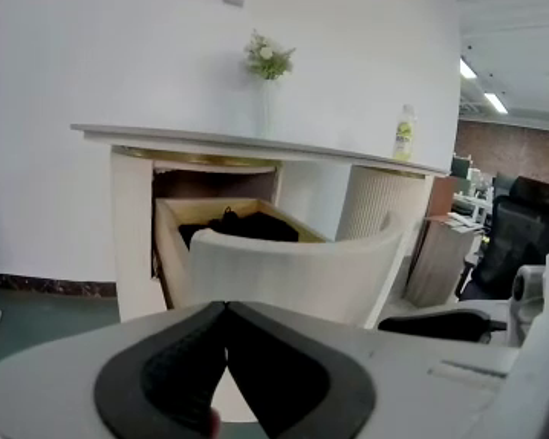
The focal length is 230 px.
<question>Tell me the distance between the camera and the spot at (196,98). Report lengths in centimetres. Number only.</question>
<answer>72.5</answer>
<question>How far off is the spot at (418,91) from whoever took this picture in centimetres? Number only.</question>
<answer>123.7</answer>
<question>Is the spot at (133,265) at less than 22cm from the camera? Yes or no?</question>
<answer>no</answer>
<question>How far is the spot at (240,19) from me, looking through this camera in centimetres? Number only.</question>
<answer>68.1</answer>
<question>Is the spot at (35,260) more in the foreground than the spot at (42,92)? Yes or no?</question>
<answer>no</answer>
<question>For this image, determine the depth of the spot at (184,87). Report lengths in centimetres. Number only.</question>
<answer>69.1</answer>
